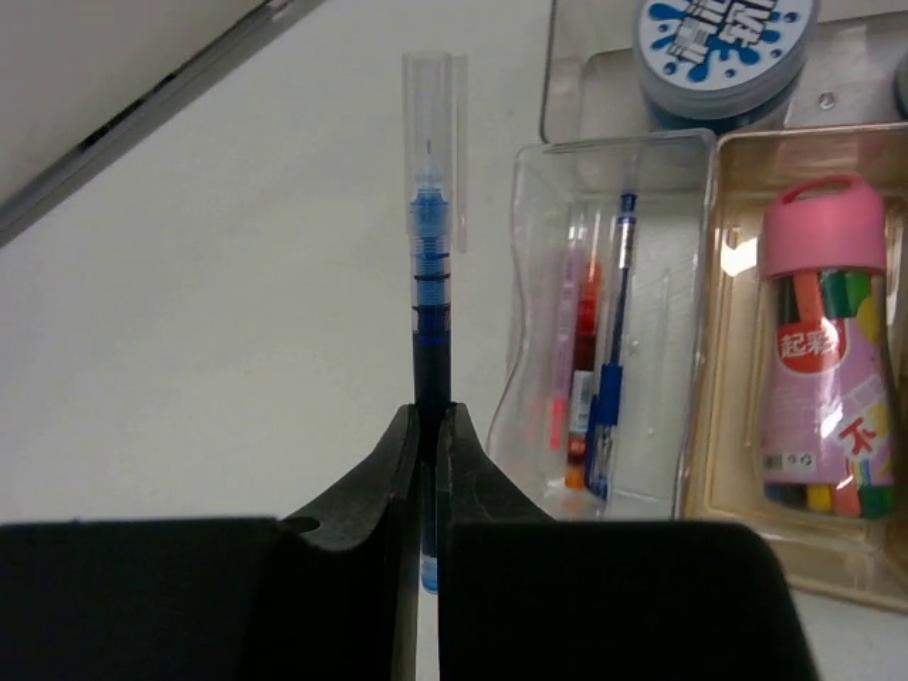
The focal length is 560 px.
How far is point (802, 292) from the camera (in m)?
0.214
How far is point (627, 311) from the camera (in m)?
0.276
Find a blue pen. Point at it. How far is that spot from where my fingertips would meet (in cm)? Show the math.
Where the fingertips would meet: at (437, 417), depth: about 14.9 cm
Blue pen: at (603, 422), depth: about 26.9 cm
Ahead = object depth - fingertip depth = 26.9 - 14.9 = 12.0 cm
Right of the fingertips: about 7.6 cm
Down from the fingertips: about 1.8 cm
Total distance = sqrt(ahead^2 + right^2 + down^2) = sqrt(12.0^2 + 7.6^2 + 1.8^2) = 14.3 cm
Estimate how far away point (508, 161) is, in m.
0.312
